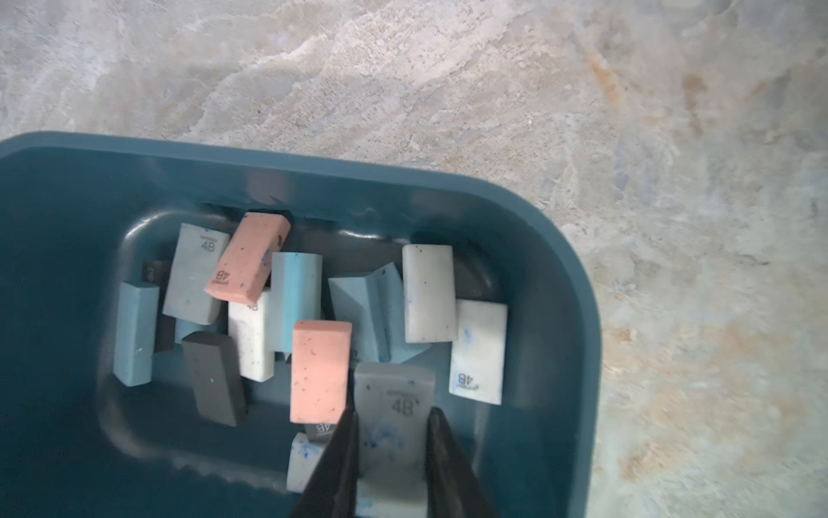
(1) Suppose the camera were aimed squarely at the grey eraser at pixel (211, 355). Which way, left or right, should it pan to center the white-sleeved eraser at pixel (478, 346)?
A. right B. left
Solution: A
(2) Cropping away the half of the image with the blue eraser at pixel (136, 295), which half would be kept, right or left?
A. right B. left
Solution: A
(3) If a pan meant to centre the blue eraser at pixel (136, 295) went the wrong way, which edge of the view would the blue eraser at pixel (136, 295) drift toward, left or right?
A. right B. left
Solution: B
